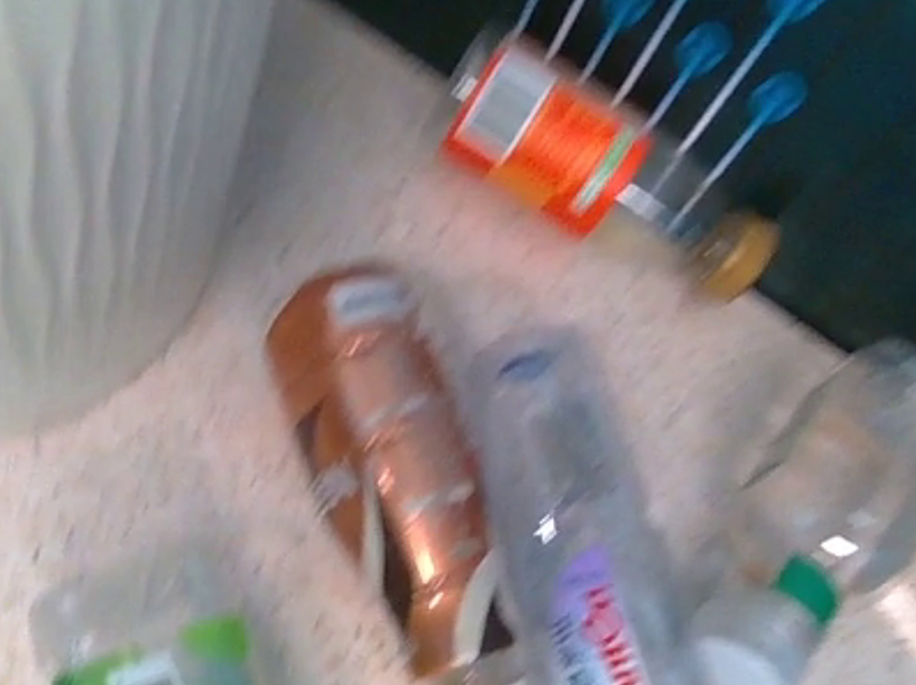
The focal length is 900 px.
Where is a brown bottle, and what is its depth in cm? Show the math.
Location: (395, 476)
Endpoints: (340, 538), (478, 486)
Apparent size = sqrt((478 - 340)^2 + (538 - 486)^2) = 147 px
Real size ≈ 4.8 cm
Depth = focal length * real size / apparent size = 900 * 4.8 / 147 = 29.4 cm
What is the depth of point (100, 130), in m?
0.20
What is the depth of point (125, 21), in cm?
17.4
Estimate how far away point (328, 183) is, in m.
0.40
